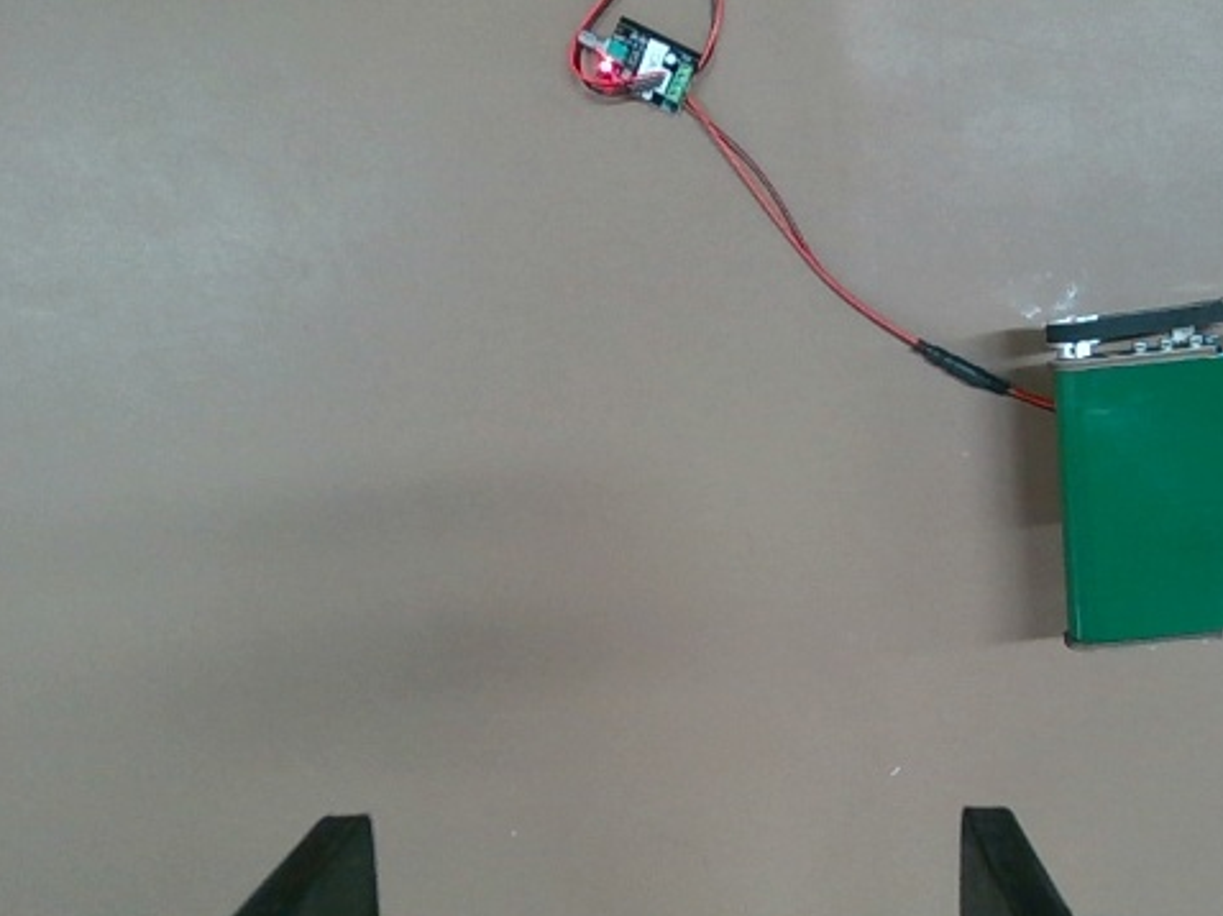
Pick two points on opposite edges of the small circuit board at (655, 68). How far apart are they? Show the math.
True span ≈ 5.2 cm
Endpoints: (604, 43), (689, 85)
Span in the image = √((689 - 604)² + (85 - 43)²) = 95 px
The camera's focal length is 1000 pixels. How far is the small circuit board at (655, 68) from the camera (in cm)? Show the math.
Distance from the camera = focal length · true span / span in the image = 1000 · 5.2 / 95 = 54.7 cm
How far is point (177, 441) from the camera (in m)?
0.597
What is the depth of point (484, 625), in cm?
61.4
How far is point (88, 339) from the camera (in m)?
0.586
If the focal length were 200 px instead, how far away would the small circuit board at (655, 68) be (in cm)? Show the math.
Distance from the camera = focal length · true span / span in the image = 200 · 5.2 / 95 = 10.9 cm
